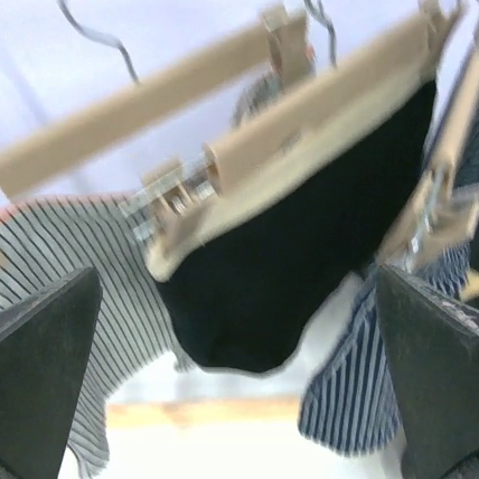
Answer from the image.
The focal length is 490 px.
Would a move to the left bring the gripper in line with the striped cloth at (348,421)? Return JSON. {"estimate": false}
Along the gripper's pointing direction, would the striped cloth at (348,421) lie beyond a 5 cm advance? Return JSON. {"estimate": false}
